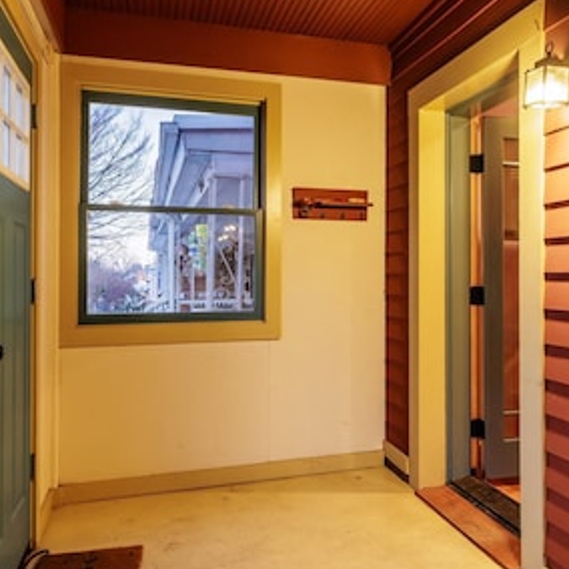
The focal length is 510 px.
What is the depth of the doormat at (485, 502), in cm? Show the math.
Opposite edges: (450, 482), (520, 533)
Physical span ≈ 45.0 cm
Span in pixels = √((520 - 450)² + (533 - 482)²) = 87 px
Distance = focal length × physical span / span in pixels = 510 × 45.0 / 87 = 263.8 cm
